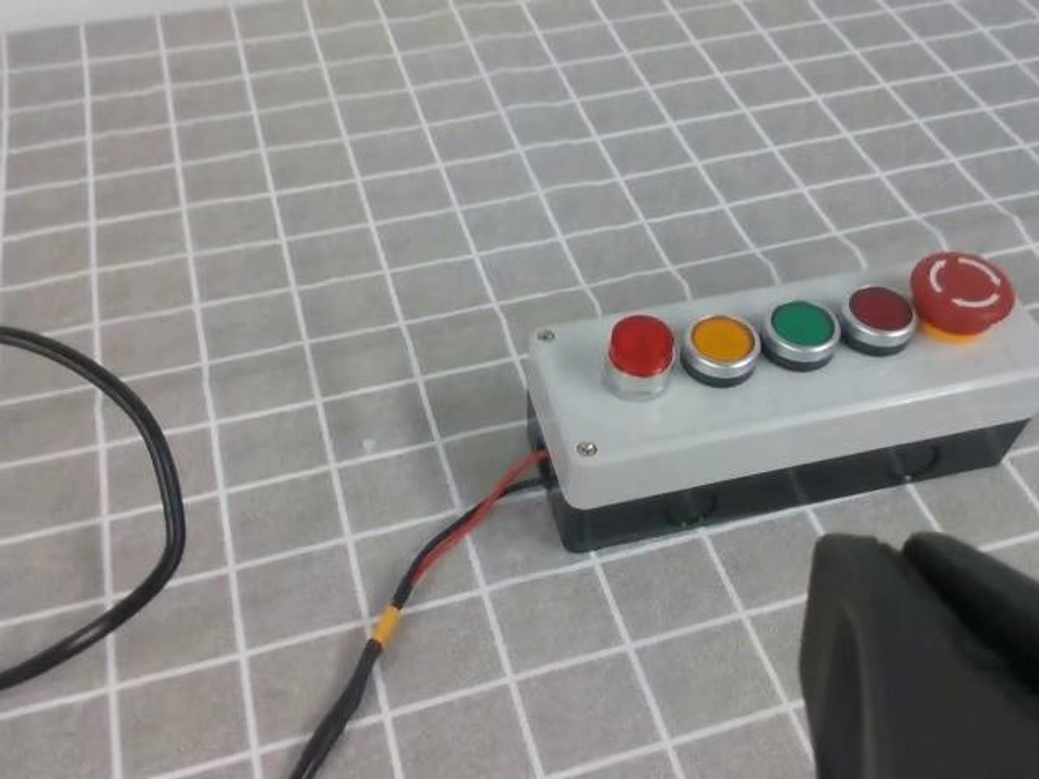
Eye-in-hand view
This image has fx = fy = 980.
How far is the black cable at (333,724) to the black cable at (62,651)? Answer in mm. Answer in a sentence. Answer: The distance from the black cable at (333,724) to the black cable at (62,651) is 99 millimeters.
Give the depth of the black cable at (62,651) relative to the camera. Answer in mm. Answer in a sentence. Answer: From the lens, the black cable at (62,651) is about 350 millimeters away.
